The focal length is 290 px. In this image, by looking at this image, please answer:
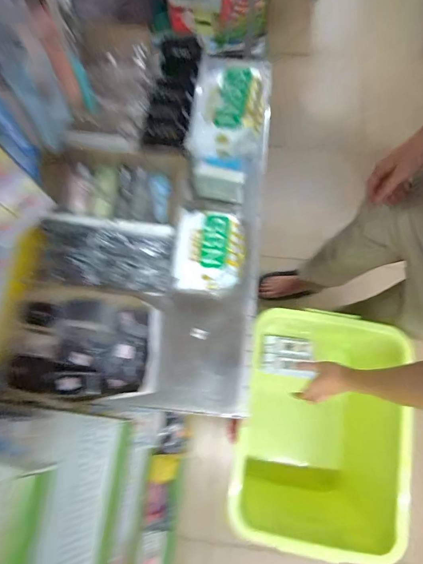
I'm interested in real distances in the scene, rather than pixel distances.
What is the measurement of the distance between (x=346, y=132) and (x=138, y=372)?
89.19 inches

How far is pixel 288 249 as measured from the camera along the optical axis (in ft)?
4.738

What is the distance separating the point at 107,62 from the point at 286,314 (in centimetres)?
70.3

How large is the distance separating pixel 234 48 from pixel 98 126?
123.5cm

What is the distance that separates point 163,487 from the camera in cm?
98.8

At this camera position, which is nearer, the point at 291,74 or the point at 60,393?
the point at 60,393

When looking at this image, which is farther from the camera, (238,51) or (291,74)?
(291,74)

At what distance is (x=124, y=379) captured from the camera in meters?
0.514

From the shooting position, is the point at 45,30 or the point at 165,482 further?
the point at 165,482

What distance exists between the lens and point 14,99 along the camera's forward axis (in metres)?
0.452

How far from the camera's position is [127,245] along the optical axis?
1.883 ft

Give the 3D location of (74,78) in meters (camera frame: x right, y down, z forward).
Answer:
(-0.249, -0.366, 0.570)

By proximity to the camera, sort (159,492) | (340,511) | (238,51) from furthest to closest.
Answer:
(238,51)
(159,492)
(340,511)

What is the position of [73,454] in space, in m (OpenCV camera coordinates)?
(-0.242, 0.305, 0.492)

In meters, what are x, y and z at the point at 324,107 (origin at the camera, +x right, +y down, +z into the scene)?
(0.746, -1.143, 2.069)

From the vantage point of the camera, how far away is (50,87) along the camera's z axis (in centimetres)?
54.3

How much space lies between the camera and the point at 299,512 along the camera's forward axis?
71.6cm

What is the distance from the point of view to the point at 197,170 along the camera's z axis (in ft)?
1.899

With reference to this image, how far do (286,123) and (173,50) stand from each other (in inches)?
61.81

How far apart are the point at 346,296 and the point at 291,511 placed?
2.471 feet

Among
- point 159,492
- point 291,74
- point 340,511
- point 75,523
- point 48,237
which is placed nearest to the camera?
point 75,523

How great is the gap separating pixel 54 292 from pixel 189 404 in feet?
1.083

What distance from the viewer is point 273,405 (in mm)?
1275
